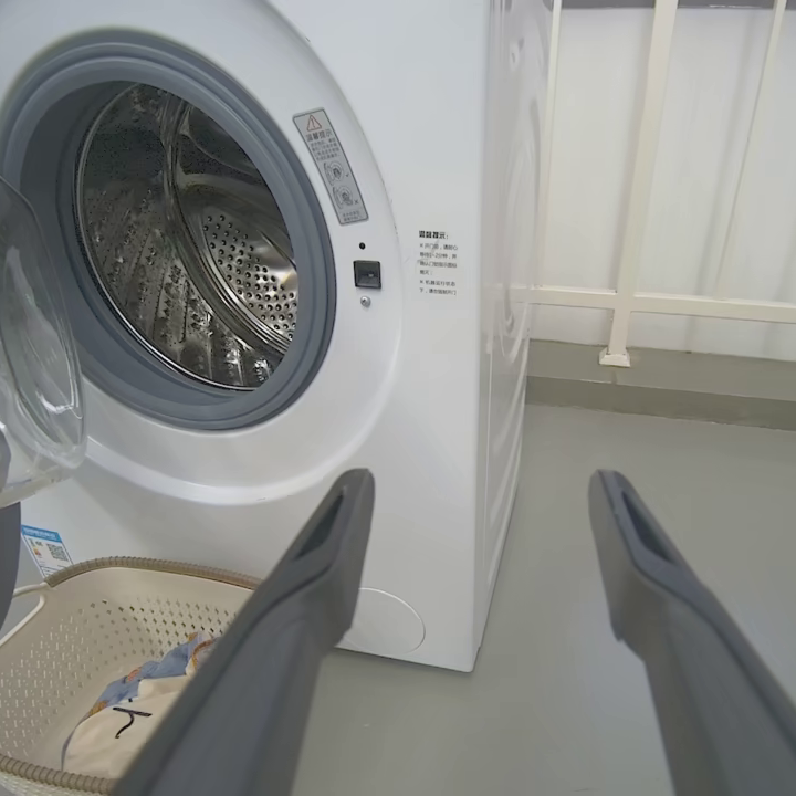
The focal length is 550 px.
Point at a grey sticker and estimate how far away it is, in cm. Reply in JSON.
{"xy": [332, 166], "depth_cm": 38.8}
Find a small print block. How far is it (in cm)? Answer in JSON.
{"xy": [439, 265], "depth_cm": 38.6}
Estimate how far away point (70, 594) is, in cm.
55.8
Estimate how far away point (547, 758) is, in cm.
51.4
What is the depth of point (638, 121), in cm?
102.2
